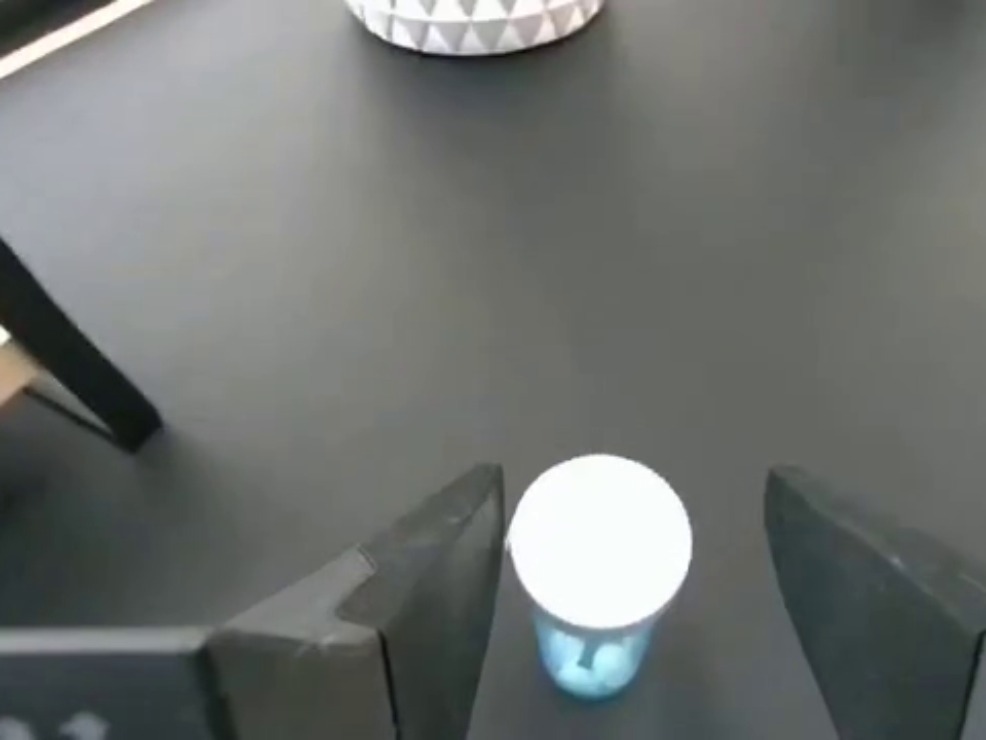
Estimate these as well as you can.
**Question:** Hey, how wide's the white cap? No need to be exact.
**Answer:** Approximately 28 mm.

